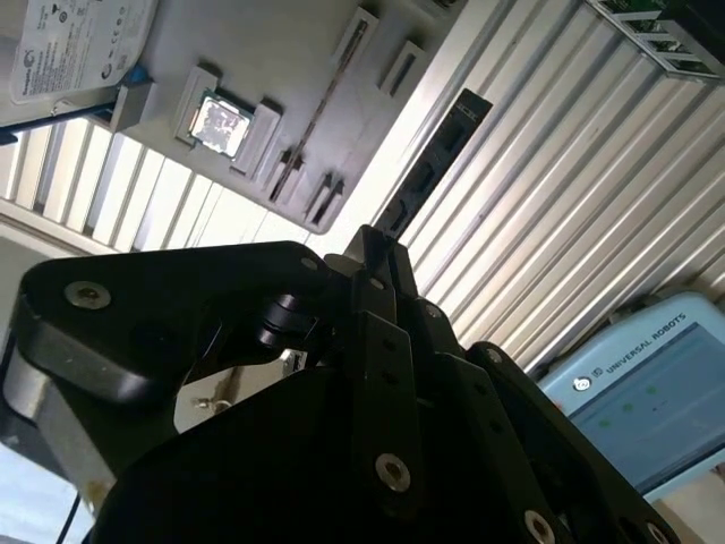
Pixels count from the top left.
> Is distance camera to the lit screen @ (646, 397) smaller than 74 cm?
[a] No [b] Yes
[b]
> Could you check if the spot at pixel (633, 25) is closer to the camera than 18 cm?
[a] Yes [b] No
[b]
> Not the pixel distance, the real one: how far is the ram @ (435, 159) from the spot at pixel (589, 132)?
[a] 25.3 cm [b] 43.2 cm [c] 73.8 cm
[a]
